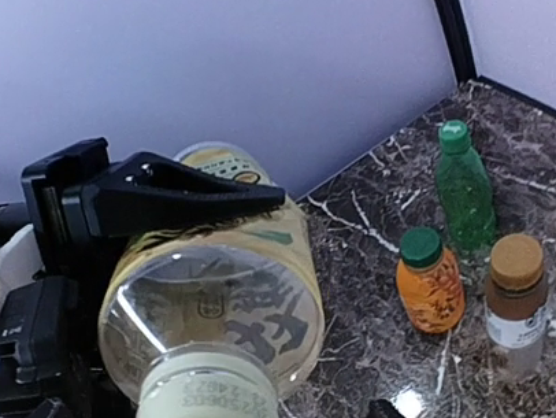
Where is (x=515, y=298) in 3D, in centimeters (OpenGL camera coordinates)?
(17.0, -6.3, -30.3)

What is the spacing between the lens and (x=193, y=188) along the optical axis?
0.199 m

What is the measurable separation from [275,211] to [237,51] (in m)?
0.469

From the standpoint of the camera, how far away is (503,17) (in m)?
0.610

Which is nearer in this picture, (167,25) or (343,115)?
(167,25)

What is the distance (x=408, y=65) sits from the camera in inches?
28.70

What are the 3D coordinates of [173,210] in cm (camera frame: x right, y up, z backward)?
(-4.0, -0.1, -17.6)

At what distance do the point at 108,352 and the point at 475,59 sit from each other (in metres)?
0.790

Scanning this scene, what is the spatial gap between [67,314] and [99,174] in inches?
3.11

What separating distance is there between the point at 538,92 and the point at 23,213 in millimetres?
712

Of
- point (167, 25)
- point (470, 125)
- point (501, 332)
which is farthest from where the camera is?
point (470, 125)

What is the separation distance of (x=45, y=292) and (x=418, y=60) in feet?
2.382

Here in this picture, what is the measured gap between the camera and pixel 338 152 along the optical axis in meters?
0.754

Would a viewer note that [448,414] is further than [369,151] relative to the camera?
No

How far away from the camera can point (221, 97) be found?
2.052 ft

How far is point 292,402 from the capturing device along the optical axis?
0.479 m

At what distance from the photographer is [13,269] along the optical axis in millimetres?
154

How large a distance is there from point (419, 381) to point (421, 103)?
0.498 meters

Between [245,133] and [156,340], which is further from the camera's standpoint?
[245,133]

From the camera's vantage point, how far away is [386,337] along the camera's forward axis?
0.491 m

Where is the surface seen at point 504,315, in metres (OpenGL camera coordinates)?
(0.170, -0.079, -0.317)

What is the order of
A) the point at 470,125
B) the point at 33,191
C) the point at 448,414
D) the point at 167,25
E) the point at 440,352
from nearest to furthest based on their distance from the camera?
the point at 33,191
the point at 448,414
the point at 440,352
the point at 167,25
the point at 470,125

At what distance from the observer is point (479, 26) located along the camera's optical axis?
2.214 feet
